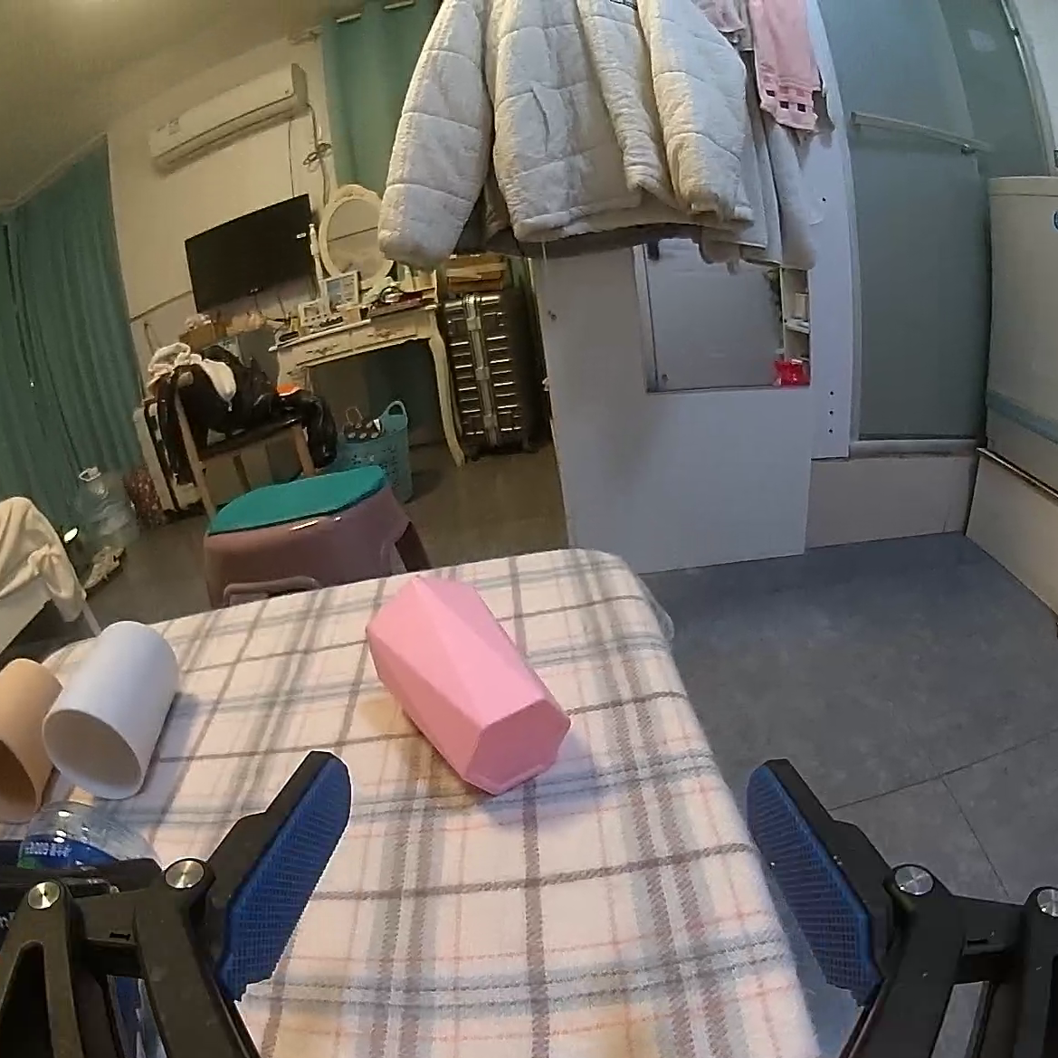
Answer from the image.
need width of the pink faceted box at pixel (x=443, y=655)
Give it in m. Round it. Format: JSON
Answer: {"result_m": 0.06}
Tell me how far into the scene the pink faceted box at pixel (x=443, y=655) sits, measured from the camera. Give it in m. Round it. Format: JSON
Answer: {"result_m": 0.24}
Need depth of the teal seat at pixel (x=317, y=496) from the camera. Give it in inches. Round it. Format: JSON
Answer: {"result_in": 31}
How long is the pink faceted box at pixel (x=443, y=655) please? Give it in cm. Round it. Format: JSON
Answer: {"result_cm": 11}
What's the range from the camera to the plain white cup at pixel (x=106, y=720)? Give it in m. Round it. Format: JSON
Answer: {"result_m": 0.22}
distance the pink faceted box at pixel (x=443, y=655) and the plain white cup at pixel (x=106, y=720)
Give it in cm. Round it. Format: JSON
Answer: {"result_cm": 19}
